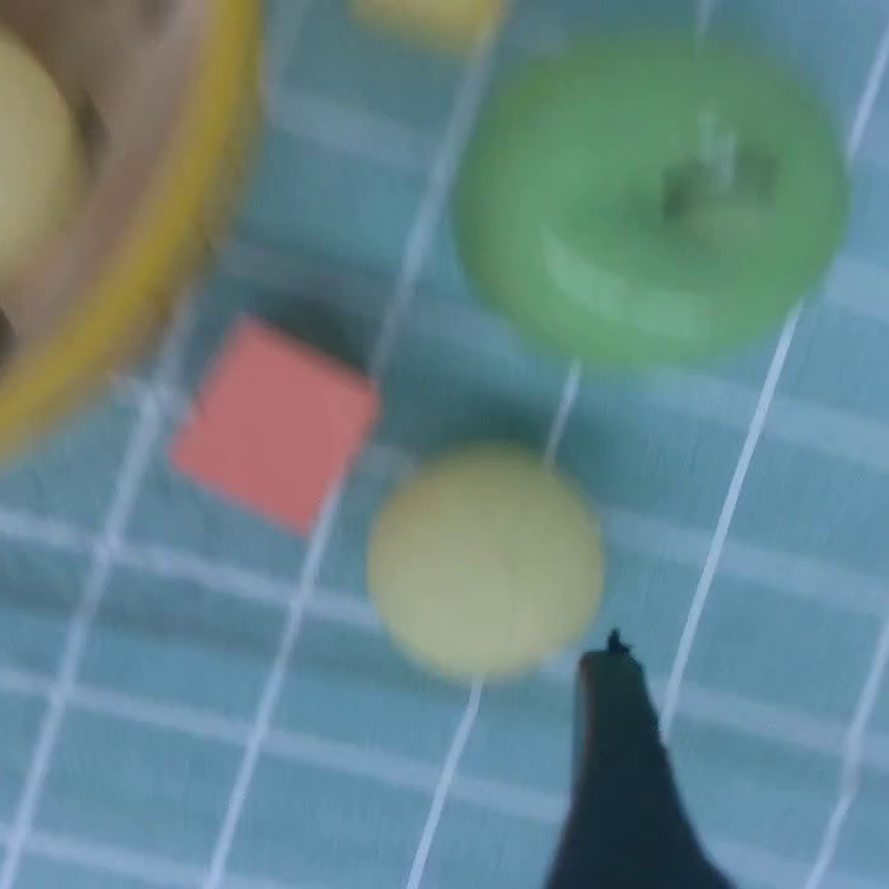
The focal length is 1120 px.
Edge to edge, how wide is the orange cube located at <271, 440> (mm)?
About 37 mm
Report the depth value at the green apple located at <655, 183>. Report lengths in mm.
About 225 mm
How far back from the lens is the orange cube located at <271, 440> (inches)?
About 9.9 in
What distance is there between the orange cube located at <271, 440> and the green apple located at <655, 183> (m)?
About 0.098 m
